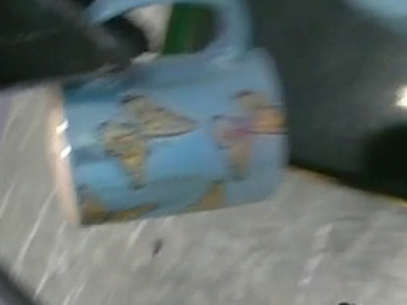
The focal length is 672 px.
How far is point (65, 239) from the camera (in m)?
0.699
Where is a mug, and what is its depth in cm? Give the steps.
Pixel: (173, 150)
Edge pixels: (50, 114), (280, 81)
Size in the image = √((280 - 50)² + (114 - 81)²) = 232 px
True size ≈ 11.6 cm
Distance from the camera = focal length · true size / size in the image = 672 · 11.6 / 232 = 33.6 cm
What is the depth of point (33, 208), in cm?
75.9
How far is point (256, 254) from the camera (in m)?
0.498
